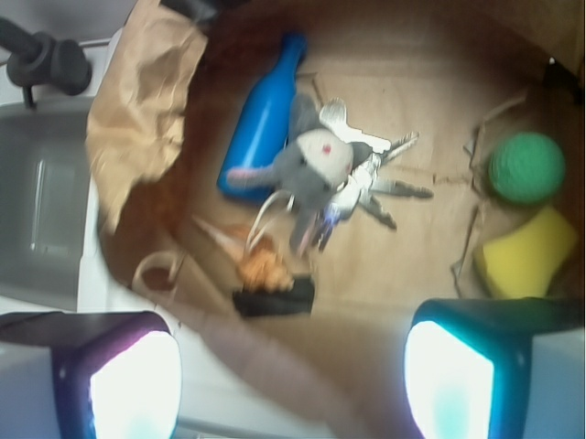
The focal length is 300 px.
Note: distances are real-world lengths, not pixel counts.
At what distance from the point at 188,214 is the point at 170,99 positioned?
0.107 m

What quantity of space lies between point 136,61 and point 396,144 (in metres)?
0.158

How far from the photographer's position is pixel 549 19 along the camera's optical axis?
0.390ft

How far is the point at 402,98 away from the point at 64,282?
0.987 feet

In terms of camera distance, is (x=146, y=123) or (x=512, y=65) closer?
(x=146, y=123)

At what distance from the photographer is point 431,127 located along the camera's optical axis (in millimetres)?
195

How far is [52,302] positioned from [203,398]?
15.7 cm

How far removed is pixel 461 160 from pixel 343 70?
98mm

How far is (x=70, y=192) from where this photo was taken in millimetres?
255

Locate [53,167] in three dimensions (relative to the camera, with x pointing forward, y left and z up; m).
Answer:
(0.259, 0.202, 0.051)

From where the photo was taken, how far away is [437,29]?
18.2 cm

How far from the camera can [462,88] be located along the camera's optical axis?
0.625 ft

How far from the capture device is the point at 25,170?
0.264m

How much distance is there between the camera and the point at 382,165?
0.199 metres

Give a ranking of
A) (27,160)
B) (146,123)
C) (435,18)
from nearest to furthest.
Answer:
(146,123) → (435,18) → (27,160)

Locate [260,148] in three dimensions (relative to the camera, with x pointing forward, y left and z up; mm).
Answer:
(179, 11, 45)

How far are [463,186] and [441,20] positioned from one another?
0.346 ft

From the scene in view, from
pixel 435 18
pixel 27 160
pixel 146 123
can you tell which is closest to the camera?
pixel 146 123

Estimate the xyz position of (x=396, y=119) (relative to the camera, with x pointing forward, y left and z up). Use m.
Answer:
(0.198, -0.078, 0.070)

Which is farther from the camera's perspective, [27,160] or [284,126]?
[27,160]

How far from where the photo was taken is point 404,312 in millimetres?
192

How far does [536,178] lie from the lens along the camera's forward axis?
6.08 inches

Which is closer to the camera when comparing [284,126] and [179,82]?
[179,82]
